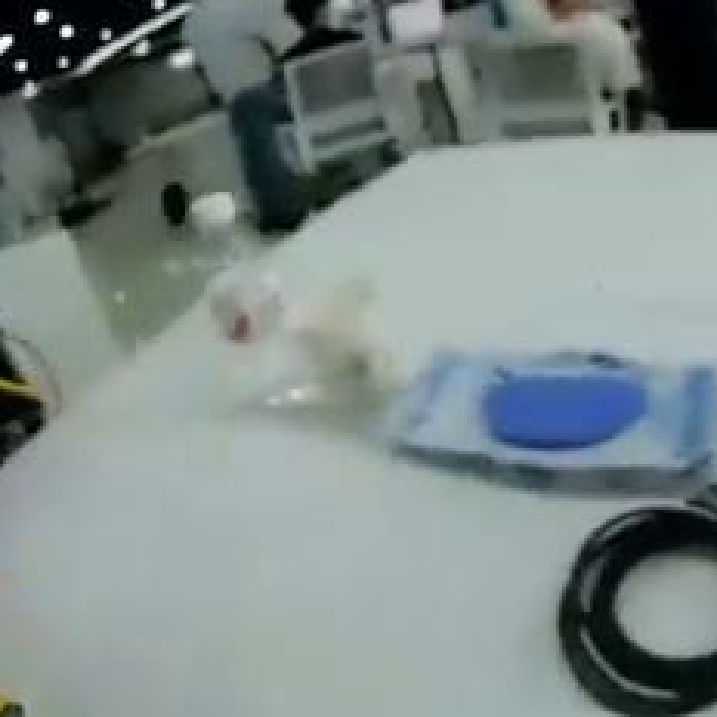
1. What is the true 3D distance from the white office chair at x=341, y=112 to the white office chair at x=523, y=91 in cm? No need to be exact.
84 cm.
